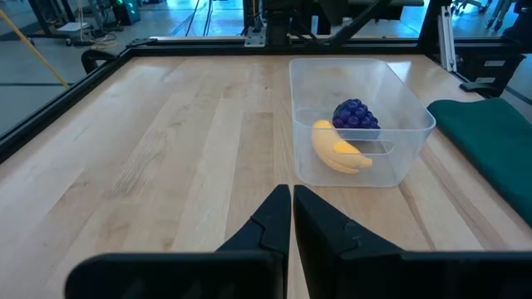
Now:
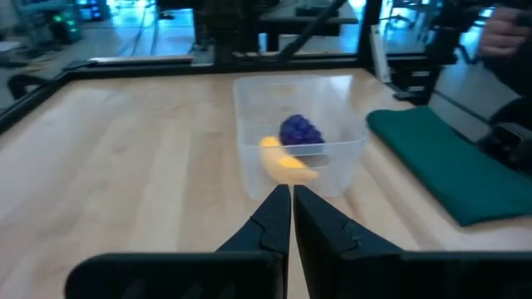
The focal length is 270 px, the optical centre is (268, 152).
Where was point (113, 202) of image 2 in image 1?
[169, 171]
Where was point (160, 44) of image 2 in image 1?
[212, 26]
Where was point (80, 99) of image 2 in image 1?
[141, 74]
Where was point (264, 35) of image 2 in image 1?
[316, 17]
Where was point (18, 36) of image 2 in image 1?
[86, 17]
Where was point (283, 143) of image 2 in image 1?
[336, 126]
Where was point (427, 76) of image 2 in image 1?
[501, 66]
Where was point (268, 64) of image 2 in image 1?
[322, 47]
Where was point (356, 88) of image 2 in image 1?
[416, 76]
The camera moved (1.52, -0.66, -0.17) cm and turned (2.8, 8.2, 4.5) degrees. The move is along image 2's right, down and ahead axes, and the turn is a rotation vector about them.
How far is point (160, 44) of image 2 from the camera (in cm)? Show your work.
In image 1: (212, 26)
Lens distortion: small
Without the rotation = (212, 26) rotated by (-2.8, -8.2, -4.5) degrees = (162, 43)
Parallax in x = 162 - 160 = 2 px, too small to triangulate
Depth ≈ 325.2 cm
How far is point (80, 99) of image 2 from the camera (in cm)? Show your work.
In image 1: (141, 74)
Lens distortion: small
Without the rotation = (141, 74) rotated by (-2.8, -8.2, -4.5) degrees = (86, 95)
Parallax in x = 86 - 80 = 6 px, too small to triangulate
Depth ≈ 53.4 cm
